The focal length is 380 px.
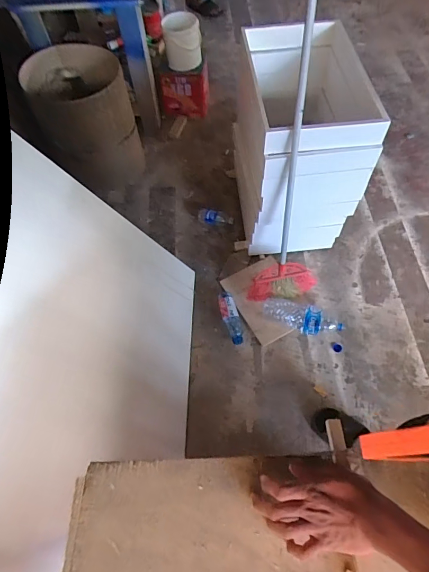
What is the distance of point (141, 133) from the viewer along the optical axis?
6.196 feet

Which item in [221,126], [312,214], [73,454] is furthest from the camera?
[221,126]

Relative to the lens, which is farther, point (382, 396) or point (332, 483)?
point (382, 396)

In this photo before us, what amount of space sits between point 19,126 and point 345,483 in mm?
1676

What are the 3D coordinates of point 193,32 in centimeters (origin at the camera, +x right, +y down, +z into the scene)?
(-9.3, -113.0, 168.8)

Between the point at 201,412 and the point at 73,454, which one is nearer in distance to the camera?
the point at 73,454

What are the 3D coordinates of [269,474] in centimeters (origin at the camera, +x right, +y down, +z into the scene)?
(7.5, 25.9, 52.1)

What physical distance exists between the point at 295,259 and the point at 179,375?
27.70 inches

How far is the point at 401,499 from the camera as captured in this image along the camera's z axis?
0.522 m

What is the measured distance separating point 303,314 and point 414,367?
0.442m

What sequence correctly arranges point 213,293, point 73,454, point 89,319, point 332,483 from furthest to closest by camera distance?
point 213,293 → point 89,319 → point 73,454 → point 332,483

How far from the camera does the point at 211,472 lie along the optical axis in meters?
0.539

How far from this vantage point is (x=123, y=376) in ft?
3.775

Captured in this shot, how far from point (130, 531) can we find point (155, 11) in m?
2.255

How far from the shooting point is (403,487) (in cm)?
53.0

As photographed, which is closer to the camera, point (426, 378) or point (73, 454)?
point (73, 454)

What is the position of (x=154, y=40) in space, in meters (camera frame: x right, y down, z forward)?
(-0.295, -1.215, 1.877)

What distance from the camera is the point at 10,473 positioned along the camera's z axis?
0.840m

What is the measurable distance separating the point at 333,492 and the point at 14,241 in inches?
36.03

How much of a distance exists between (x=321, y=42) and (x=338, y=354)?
114.3 cm

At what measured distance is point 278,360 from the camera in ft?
4.622

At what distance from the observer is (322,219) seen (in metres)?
1.437

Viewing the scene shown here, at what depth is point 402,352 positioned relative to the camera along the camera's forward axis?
140.7 centimetres
